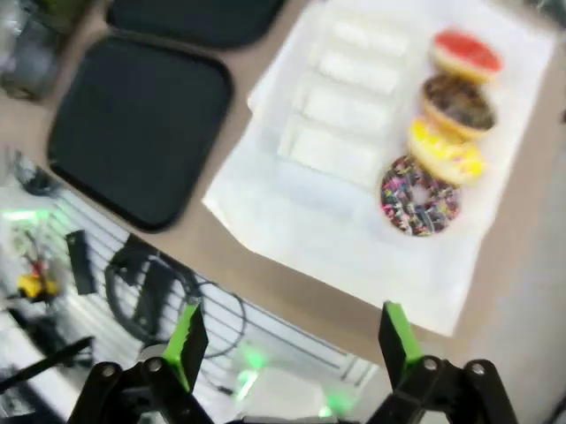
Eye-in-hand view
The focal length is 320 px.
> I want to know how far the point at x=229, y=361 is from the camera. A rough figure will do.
Roughly 25 inches.
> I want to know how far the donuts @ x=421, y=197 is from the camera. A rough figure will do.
Roughly 12 inches.
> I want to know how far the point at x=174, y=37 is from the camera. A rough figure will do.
Roughly 14 inches.
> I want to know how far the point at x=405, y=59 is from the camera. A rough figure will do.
Roughly 12 inches.
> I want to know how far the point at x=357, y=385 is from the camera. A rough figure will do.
Roughly 21 inches.
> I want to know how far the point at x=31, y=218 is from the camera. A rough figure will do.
Roughly 27 inches.
